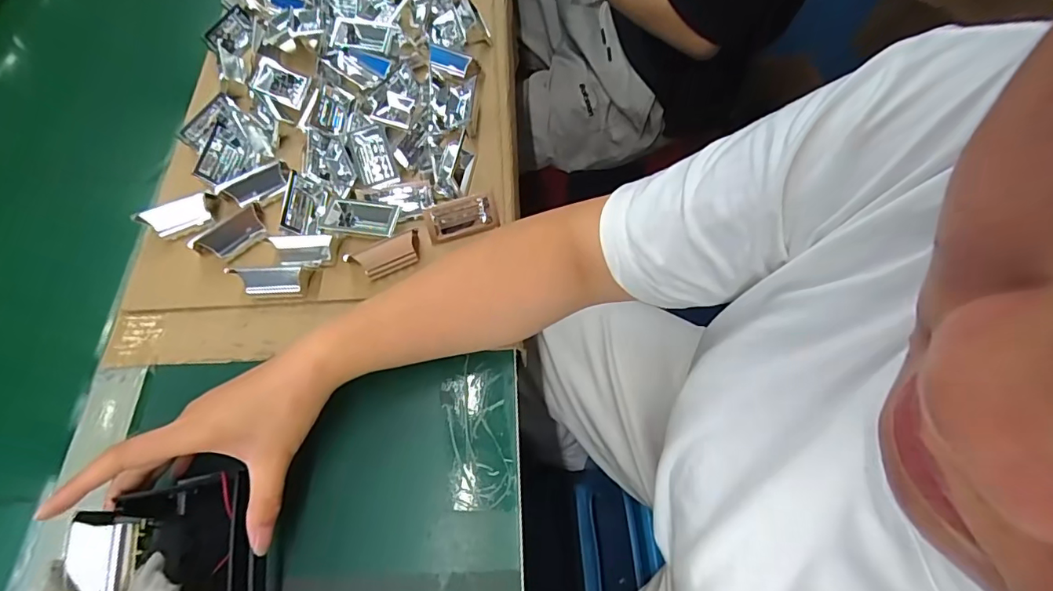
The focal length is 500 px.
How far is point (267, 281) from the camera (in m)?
0.407
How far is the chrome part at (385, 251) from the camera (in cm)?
42.9
